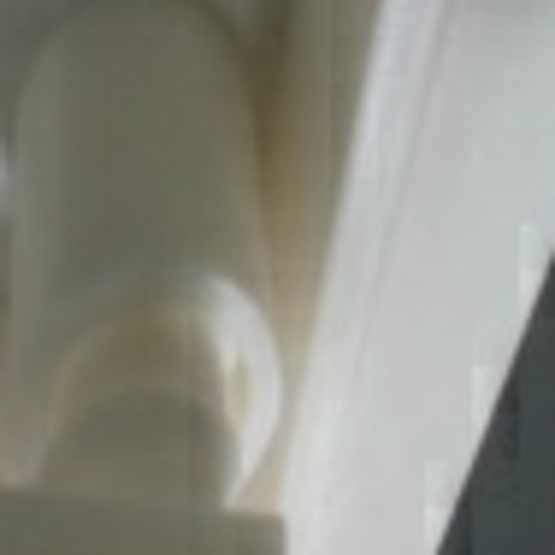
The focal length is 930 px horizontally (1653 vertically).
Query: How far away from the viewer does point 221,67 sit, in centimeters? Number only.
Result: 11.7
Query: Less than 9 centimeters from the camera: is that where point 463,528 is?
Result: nope
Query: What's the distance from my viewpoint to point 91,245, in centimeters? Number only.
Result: 10.5
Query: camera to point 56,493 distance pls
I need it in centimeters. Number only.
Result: 10.2
